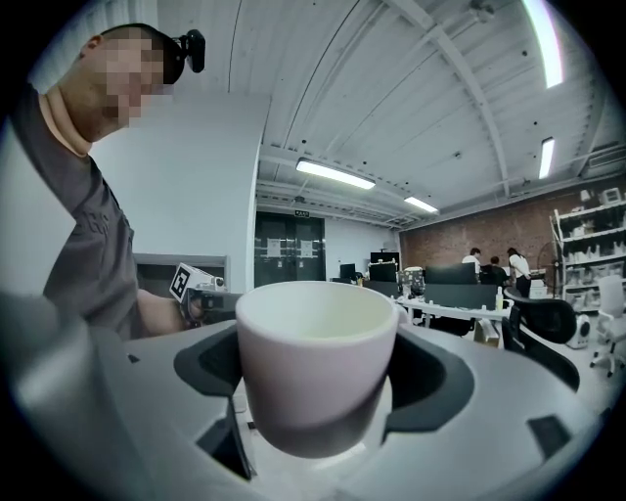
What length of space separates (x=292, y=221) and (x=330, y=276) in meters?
1.85

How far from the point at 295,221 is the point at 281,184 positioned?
1564mm

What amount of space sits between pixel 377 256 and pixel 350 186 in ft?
7.70

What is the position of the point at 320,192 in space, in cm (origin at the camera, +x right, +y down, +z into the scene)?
(8.8, -116.3, 282.4)

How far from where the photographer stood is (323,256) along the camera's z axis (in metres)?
4.19

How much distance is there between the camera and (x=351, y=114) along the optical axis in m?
1.29

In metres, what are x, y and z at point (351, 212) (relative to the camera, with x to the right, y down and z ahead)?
(1.030, -1.087, 4.113)

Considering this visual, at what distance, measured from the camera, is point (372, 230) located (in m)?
4.82

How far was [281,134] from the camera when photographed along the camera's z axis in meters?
1.59

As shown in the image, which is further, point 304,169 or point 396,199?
point 396,199

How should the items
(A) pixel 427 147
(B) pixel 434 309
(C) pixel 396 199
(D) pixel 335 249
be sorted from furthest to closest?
(D) pixel 335 249 > (C) pixel 396 199 > (A) pixel 427 147 > (B) pixel 434 309

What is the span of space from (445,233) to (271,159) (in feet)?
16.01

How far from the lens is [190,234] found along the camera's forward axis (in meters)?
0.74

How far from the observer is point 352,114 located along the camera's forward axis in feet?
4.25

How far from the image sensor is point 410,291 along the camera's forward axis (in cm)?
187.3

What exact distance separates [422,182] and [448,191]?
929mm

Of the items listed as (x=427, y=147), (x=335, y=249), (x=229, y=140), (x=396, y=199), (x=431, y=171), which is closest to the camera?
(x=229, y=140)

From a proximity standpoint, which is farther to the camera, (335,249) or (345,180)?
(335,249)

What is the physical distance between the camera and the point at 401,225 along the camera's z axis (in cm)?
471.9

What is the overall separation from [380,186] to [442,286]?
2042 millimetres

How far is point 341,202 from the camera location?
325.1 cm

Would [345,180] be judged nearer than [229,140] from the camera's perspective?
No

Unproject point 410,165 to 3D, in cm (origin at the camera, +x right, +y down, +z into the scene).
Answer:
(161.8, -145.3, 207.1)
